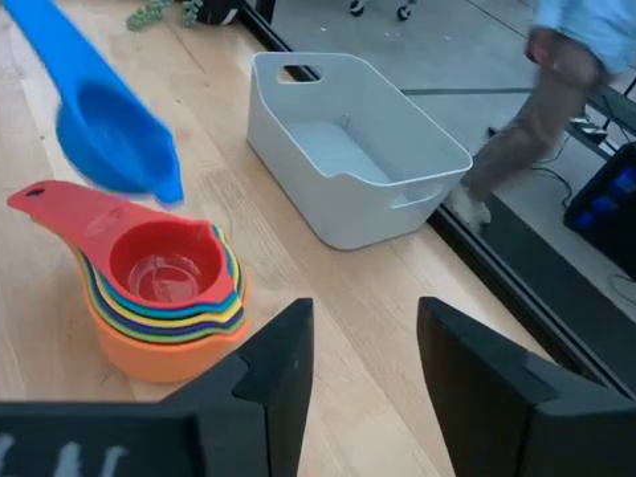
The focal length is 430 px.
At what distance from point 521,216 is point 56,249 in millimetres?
2121

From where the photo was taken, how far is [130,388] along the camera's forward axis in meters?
0.24

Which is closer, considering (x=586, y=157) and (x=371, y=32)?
(x=586, y=157)

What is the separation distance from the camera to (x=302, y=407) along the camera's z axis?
0.09 m

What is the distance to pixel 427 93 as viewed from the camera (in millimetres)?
2736

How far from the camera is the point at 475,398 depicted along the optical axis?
0.07 m

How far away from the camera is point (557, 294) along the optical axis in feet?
5.66

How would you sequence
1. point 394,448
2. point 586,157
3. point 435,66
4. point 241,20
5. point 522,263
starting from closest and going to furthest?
point 394,448, point 241,20, point 522,263, point 586,157, point 435,66

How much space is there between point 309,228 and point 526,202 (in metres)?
2.09

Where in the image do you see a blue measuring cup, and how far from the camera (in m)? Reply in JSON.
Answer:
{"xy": [114, 133], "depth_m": 0.192}

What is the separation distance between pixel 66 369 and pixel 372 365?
0.19 metres

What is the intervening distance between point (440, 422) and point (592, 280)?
2.15 meters

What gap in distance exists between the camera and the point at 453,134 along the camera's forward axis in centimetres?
245.1

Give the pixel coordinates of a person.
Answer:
[586, 66]

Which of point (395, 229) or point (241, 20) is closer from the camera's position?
point (395, 229)

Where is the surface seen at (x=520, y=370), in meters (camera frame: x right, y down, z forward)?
(0.032, 0.021, 0.067)

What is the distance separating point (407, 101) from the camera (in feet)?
1.36

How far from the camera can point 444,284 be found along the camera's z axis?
374mm

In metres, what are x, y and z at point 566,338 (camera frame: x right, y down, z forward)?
(0.203, 0.082, 0.345)
